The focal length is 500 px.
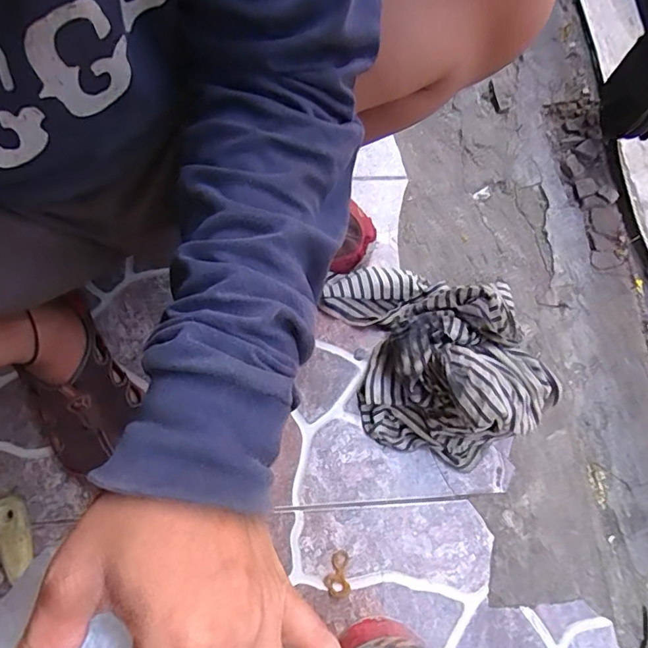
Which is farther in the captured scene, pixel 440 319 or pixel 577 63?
pixel 577 63

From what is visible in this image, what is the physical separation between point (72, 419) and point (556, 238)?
2.067 feet

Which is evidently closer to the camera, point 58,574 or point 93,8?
point 58,574

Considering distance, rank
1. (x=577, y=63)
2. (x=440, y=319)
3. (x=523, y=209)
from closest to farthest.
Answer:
1. (x=440, y=319)
2. (x=523, y=209)
3. (x=577, y=63)

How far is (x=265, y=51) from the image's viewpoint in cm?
23.8

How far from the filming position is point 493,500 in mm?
530

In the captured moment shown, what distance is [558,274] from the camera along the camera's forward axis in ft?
2.188

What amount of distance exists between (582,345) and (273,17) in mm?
555

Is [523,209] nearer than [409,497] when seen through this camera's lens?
No

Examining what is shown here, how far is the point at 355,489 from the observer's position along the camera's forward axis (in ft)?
1.709

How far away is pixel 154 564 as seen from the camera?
0.585 ft

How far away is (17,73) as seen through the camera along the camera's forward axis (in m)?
0.216

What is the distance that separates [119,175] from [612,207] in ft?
2.102

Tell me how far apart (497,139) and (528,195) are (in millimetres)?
94

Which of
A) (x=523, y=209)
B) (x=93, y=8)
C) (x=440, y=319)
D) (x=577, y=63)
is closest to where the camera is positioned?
(x=93, y=8)

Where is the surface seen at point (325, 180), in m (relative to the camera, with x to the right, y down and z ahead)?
(0.001, -0.075, 0.263)

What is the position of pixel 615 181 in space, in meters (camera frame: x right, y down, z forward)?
(0.409, -0.200, 0.708)

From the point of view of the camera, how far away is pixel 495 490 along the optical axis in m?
0.534

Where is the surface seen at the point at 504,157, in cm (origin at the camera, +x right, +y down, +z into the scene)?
(25.8, -23.8, 71.9)

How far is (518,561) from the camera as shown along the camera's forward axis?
51.2 cm

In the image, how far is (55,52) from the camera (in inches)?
8.20

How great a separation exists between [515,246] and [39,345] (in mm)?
556

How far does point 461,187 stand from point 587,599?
498 millimetres
